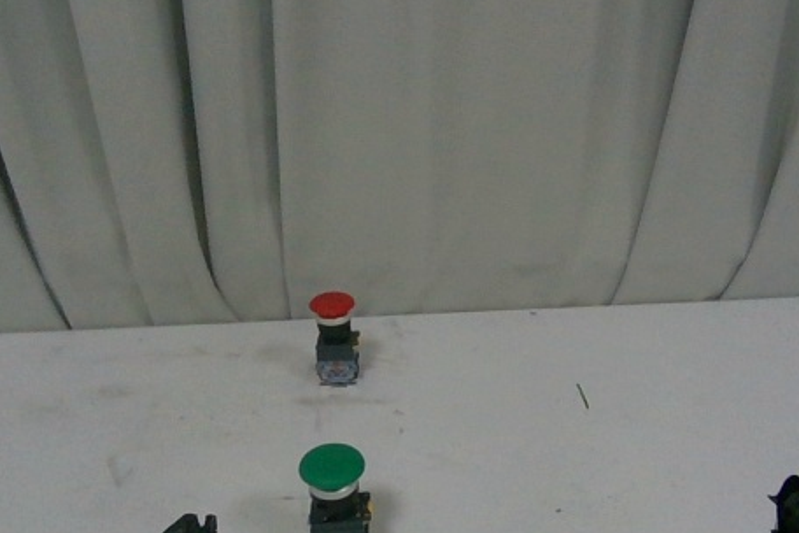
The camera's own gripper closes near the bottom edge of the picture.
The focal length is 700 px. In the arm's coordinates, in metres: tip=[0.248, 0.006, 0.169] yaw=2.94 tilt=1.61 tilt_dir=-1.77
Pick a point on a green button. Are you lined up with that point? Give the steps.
Green button: at (330, 467)
Where the gripper would land, going straight down: below the picture
Offset right in the picture: about -0.061 m
Offset up in the picture: about 0.258 m
Picture right, in the arm's axes = (cos(yaw), sin(yaw)) = (cos(2.94), sin(2.94)) = (-0.980, 0.200)
Picture up, in the arm's axes = (-sin(yaw), cos(yaw)) = (-0.200, -0.980)
Move = offset right * picture right + offset up * picture up = -0.061 * (-0.980, 0.200) + 0.258 * (-0.200, -0.980) = (0.008, -0.265) m
Goal = tip + move = (0.248, 0.006) + (0.008, -0.265) = (0.256, -0.259) m
Distance to move = sqrt(0.008^2 + (-0.265)^2) = 0.265 m
Lined up (within 0.02 m)? 0.265 >= 0.02, so no
